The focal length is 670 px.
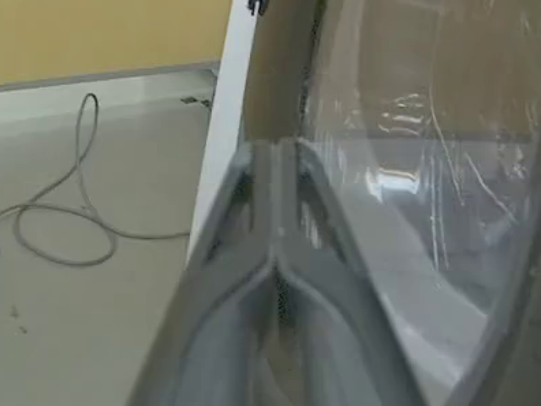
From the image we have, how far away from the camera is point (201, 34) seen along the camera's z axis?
1.316 m

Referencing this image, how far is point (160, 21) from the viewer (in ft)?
4.047

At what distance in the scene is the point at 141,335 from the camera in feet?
2.640

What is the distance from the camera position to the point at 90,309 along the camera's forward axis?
82.3cm

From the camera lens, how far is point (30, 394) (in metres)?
0.713

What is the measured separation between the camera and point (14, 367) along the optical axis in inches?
28.91

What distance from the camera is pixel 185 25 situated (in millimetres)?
1276

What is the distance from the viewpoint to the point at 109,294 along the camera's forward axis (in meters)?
0.849

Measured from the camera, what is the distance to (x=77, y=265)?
0.880 m
